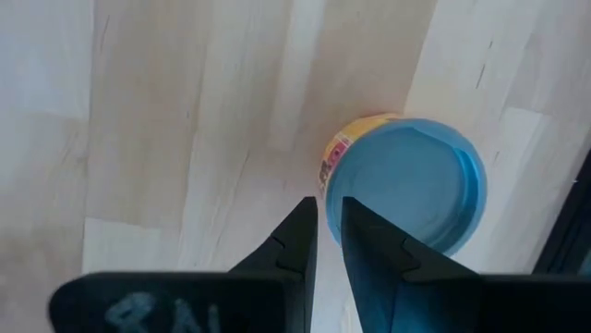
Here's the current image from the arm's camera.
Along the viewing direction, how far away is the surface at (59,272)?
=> 0.153 m
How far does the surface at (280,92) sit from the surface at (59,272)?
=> 0.145 m
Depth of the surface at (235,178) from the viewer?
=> 0.145 m
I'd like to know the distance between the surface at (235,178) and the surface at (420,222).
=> 0.088 m
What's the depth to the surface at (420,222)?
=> 0.135 m
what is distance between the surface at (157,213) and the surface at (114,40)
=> 0.080 m
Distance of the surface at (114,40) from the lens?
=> 0.128 m
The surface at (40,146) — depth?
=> 0.137 m
